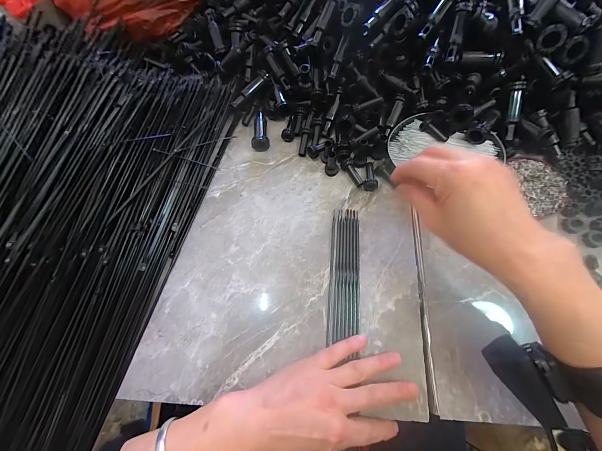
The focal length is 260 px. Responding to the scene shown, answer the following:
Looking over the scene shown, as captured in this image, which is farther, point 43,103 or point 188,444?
point 43,103

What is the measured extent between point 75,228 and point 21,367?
14.8 centimetres

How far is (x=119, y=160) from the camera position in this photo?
0.32 m

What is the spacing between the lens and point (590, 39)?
27.5 cm

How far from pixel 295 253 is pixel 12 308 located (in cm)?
29.7

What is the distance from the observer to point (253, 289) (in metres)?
0.31

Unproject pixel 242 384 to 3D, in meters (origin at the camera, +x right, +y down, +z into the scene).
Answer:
(-0.063, 0.169, 0.282)

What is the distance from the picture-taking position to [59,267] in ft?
0.92

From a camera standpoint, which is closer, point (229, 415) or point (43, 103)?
point (229, 415)

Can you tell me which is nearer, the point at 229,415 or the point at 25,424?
the point at 229,415

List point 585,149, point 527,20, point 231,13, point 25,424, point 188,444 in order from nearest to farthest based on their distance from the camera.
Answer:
point 188,444 → point 25,424 → point 527,20 → point 585,149 → point 231,13

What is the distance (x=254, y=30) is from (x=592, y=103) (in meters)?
0.44

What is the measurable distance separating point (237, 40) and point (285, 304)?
372 mm

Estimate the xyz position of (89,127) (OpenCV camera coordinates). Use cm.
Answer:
(-24.5, -11.4, 30.6)

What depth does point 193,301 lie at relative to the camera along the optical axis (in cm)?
31.3

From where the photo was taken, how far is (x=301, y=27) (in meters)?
0.36

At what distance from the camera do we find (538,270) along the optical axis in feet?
0.63

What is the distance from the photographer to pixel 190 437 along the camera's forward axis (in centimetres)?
22.3

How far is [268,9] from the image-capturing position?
14.72 inches

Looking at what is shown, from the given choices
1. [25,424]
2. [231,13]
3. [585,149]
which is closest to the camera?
[25,424]

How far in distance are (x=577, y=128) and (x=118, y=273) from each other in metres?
0.57

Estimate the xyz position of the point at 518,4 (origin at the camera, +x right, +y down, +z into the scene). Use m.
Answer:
(0.235, -0.239, 0.285)

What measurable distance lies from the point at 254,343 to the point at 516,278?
0.25 m
